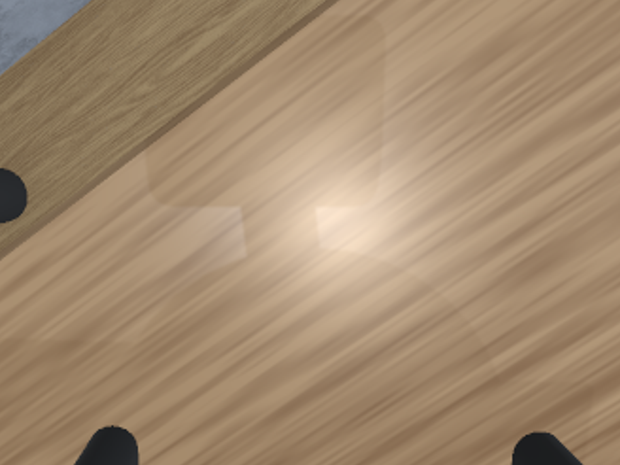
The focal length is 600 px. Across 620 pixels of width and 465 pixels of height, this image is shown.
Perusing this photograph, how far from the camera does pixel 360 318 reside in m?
0.139

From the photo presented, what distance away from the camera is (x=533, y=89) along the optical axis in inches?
5.34

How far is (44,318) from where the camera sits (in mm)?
134

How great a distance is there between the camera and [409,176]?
0.136m

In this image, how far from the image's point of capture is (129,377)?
13.7cm

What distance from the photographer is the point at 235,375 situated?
13.8 centimetres

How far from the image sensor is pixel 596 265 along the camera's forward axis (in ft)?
0.462

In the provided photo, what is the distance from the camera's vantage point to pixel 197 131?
13.2cm
